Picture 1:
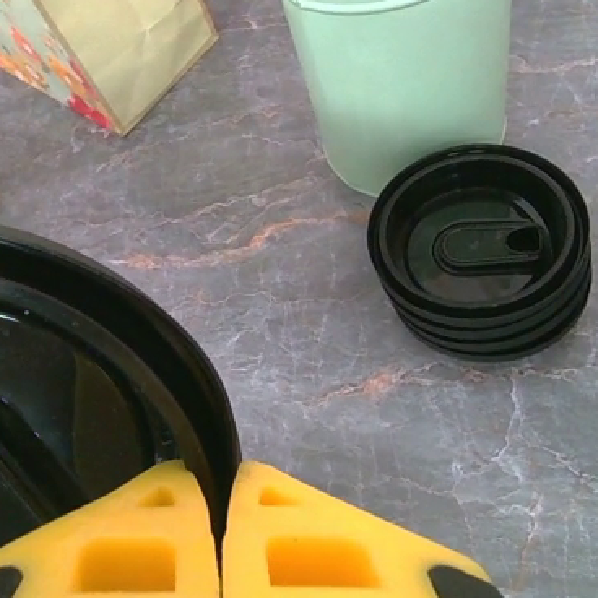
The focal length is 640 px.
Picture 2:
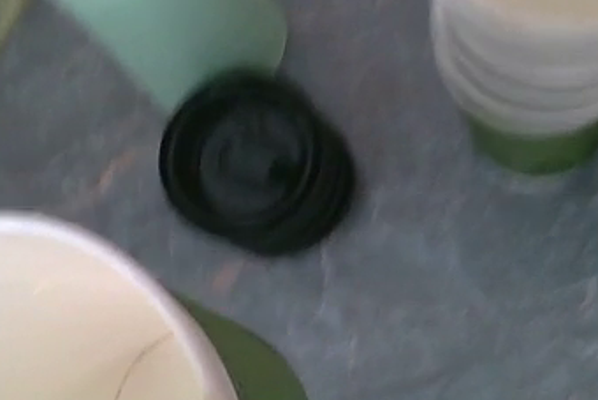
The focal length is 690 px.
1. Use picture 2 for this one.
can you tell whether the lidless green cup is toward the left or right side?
left
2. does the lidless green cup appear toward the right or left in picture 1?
right
